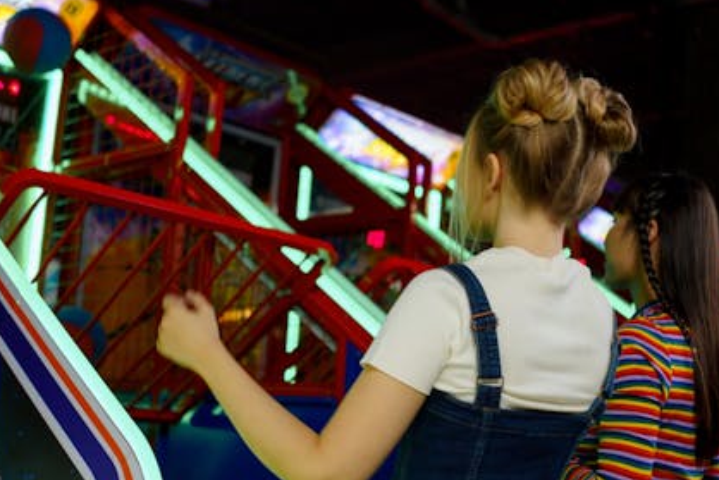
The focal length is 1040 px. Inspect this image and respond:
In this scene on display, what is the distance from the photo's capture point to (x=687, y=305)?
192cm

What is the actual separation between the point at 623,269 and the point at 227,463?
2435 mm

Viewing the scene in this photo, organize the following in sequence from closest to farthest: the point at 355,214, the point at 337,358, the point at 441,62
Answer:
the point at 337,358 < the point at 355,214 < the point at 441,62

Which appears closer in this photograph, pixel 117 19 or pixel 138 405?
pixel 138 405

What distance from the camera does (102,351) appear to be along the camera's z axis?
405 cm

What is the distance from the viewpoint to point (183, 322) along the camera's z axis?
127cm

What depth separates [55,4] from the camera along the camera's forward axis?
592 centimetres

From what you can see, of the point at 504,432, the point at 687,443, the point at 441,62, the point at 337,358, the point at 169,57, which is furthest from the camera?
the point at 441,62

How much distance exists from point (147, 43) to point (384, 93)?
4.45 m

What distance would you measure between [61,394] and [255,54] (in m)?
5.31

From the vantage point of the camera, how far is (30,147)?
609cm

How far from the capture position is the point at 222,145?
7159mm

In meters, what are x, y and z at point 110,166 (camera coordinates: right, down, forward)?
(-1.31, -0.39, 5.53)

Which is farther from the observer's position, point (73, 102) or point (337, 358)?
point (73, 102)

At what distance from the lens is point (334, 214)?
7.57 meters

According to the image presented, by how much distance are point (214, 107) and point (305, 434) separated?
4231 mm

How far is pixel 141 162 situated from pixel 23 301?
3223mm

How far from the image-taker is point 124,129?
5960 millimetres

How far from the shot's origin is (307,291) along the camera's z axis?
3.80m

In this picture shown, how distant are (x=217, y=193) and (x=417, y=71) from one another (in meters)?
4.74

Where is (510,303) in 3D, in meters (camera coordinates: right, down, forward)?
(0.18, 0.08, 1.25)

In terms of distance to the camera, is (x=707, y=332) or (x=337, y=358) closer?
(x=707, y=332)

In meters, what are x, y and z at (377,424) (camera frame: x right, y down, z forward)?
(0.02, 0.21, 1.17)
